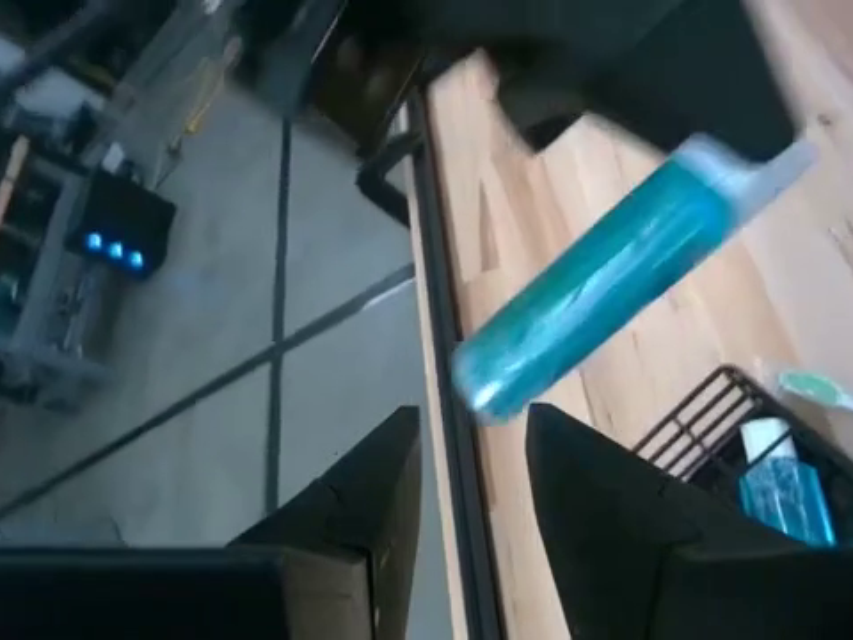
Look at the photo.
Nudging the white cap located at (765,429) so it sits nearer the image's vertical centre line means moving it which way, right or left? left
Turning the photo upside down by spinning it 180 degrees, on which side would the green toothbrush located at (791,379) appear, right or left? left
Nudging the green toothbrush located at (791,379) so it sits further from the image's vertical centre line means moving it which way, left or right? right
